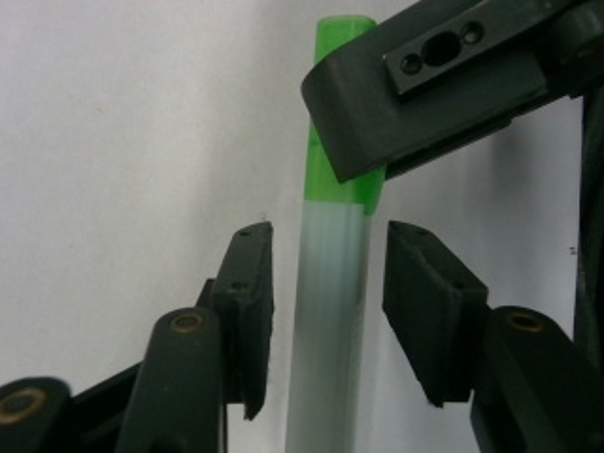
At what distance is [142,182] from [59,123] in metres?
0.04

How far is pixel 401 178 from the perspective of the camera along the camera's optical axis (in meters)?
0.16

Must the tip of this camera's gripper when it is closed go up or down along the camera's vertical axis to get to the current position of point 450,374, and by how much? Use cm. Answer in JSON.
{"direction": "down", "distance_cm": 2.0}

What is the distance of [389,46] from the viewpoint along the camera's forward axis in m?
0.07

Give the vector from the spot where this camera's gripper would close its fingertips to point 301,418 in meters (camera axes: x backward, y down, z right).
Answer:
(0.021, 0.036, -0.009)

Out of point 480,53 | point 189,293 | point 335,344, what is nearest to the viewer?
point 480,53

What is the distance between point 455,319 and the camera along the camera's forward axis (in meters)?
0.07

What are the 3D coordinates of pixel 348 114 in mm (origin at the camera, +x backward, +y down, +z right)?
(-76, -21, 9)

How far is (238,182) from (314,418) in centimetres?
9.0

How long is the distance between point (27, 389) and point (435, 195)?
0.451ft

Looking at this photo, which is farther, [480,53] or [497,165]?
[497,165]

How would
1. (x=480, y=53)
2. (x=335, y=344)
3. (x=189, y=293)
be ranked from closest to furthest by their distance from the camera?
(x=480, y=53), (x=335, y=344), (x=189, y=293)

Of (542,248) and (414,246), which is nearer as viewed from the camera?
(414,246)

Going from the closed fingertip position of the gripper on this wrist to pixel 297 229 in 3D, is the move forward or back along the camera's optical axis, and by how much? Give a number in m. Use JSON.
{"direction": "forward", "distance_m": 0.039}

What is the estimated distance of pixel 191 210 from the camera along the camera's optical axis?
15.1 cm

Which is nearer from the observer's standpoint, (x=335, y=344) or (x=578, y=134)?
(x=335, y=344)

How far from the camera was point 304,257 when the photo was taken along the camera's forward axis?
9.1 centimetres

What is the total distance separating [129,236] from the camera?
149mm

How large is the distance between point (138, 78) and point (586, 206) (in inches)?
7.10

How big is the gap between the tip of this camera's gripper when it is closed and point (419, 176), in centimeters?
6.2

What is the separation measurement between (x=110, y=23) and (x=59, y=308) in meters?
0.11

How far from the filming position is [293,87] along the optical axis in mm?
158

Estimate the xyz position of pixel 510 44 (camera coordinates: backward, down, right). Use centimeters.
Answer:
(-6.6, -3.0, 3.4)

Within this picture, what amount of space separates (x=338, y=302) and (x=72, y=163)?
0.12m

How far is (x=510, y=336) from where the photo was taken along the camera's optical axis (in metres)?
0.06

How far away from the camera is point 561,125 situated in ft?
0.53

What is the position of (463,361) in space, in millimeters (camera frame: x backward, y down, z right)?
(-72, 24, 28)
